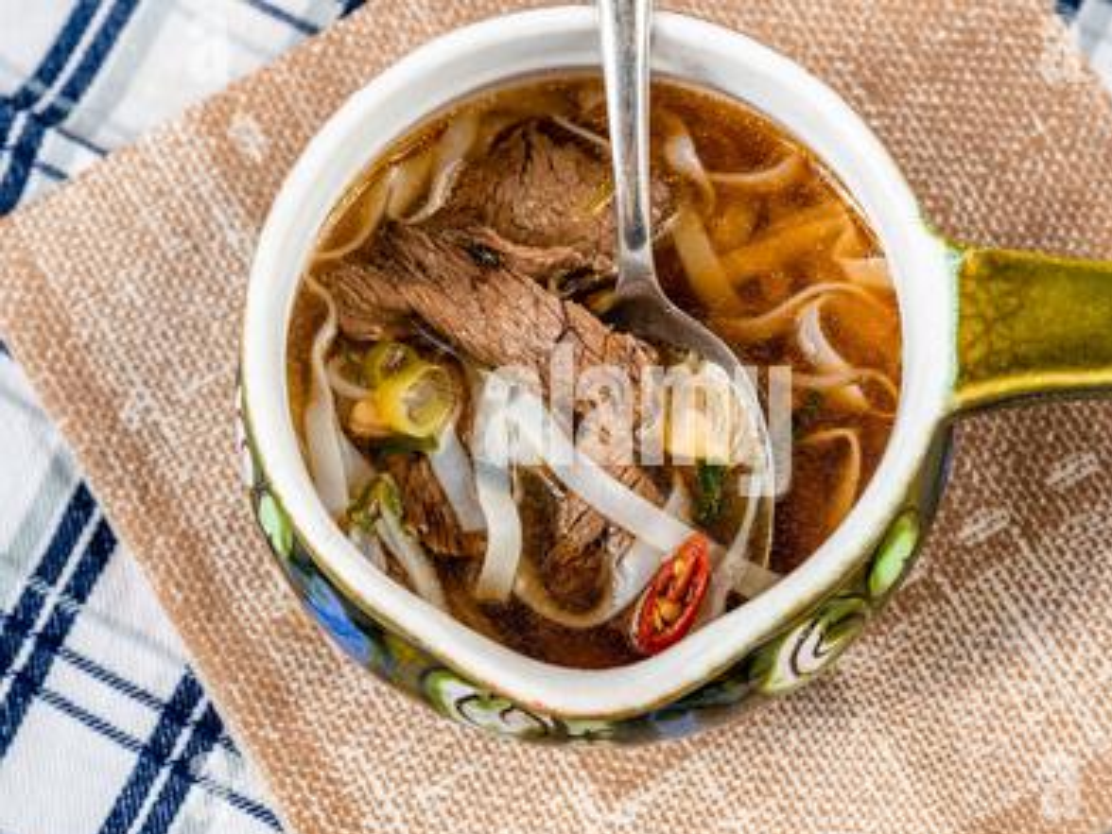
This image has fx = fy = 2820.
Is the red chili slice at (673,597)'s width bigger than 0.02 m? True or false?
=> False
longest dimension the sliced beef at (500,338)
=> 0.07 m
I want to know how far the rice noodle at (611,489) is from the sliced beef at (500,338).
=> 0.04 m
